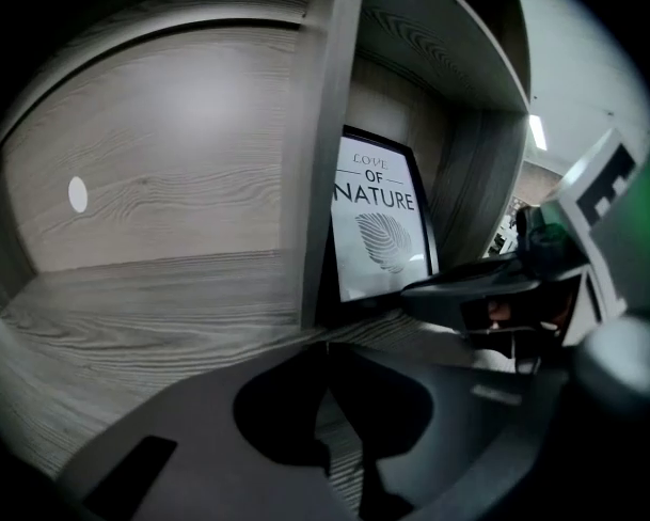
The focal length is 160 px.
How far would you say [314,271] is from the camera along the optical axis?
9.1 centimetres

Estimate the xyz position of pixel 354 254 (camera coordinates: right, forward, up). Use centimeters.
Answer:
(2.6, 14.0, 0.5)

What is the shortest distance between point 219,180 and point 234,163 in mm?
26

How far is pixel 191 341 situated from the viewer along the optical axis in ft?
0.303

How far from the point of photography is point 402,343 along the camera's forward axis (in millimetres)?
123

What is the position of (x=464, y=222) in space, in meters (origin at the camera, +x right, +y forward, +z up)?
(0.224, 0.209, 0.062)

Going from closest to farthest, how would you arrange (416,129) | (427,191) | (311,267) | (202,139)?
1. (311,267)
2. (202,139)
3. (416,129)
4. (427,191)

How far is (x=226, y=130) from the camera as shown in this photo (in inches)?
4.97

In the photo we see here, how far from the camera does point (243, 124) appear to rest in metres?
0.129

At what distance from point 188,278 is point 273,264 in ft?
0.330

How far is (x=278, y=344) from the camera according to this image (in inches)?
4.22

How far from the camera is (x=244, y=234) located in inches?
7.62

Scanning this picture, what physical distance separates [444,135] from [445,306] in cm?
29.3

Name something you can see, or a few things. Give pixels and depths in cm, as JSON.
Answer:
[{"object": "divider", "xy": [320, 152], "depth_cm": 5.8}]

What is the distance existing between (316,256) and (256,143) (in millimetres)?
154

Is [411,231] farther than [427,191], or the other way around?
[427,191]

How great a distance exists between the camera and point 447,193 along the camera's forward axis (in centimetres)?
22.9

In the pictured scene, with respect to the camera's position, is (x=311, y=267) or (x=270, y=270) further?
(x=270, y=270)
